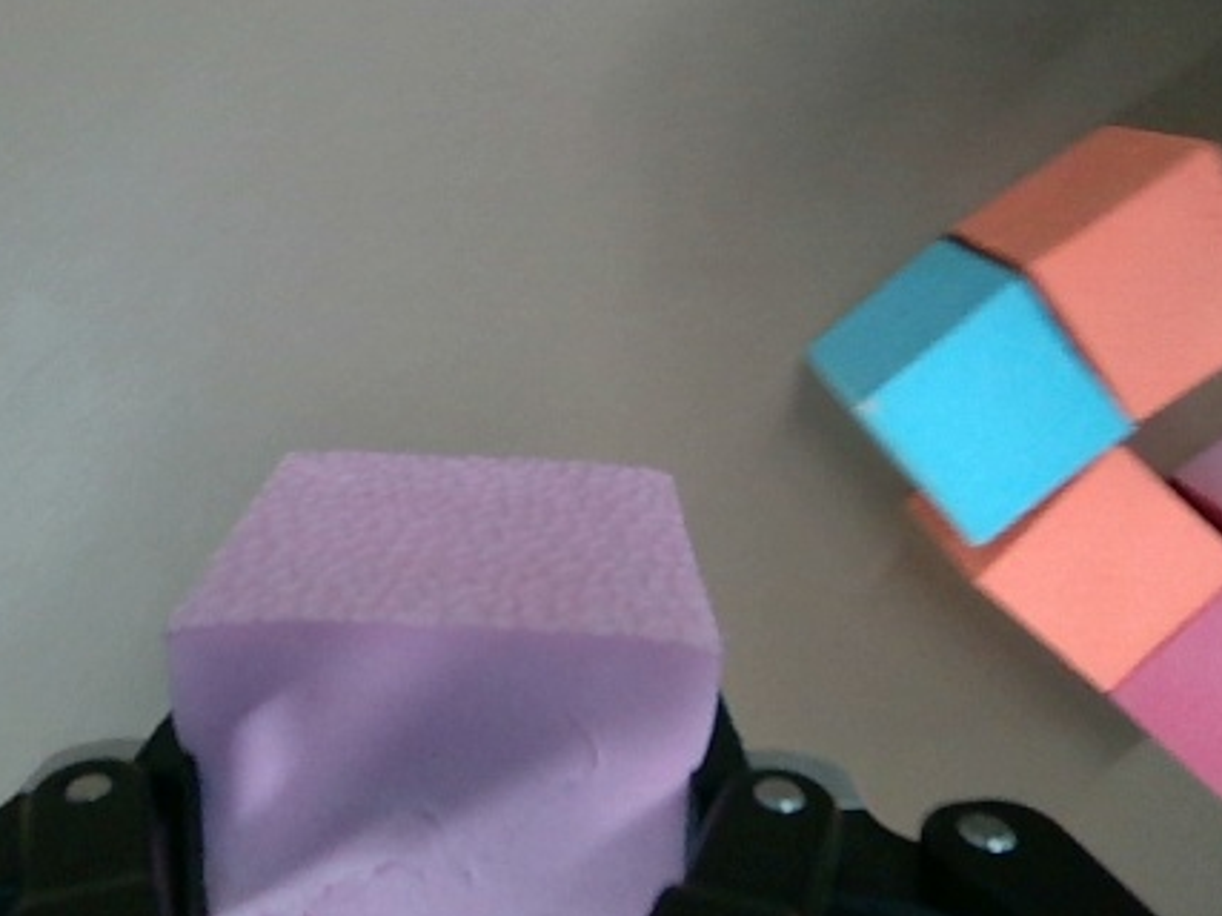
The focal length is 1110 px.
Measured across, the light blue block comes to 8 cm.
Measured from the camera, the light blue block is 32 cm away.
